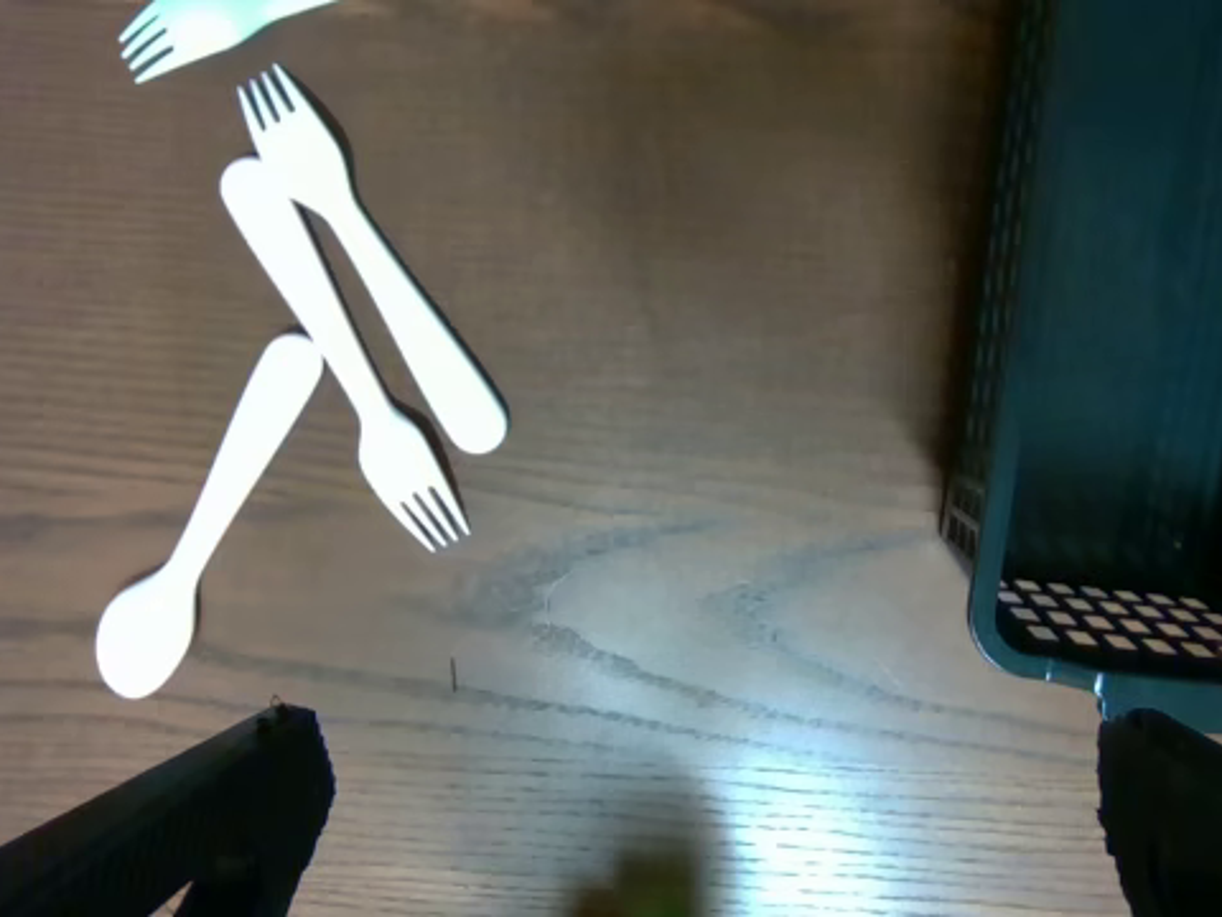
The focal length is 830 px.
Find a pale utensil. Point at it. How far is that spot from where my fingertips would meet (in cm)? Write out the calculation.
Where the fingertips would meet: at (693, 752), depth ≈ 9.5 cm
Pale utensil: at (148, 620), depth ≈ 32.2 cm
Forward = object depth - fingertip depth = 32.2 - 9.5 = 22.7 cm
Right of the fingertips ≈ -21.6 cm
Down from the fingertips ≈ 2.9 cm
Distance = sqrt(forward^2 + right^2 + down^2) = sqrt(22.7^2 + (-21.6)^2 + 2.9^2) = 31.5 cm
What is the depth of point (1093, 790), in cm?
32.6
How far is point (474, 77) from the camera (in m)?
0.301
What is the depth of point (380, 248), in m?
0.307
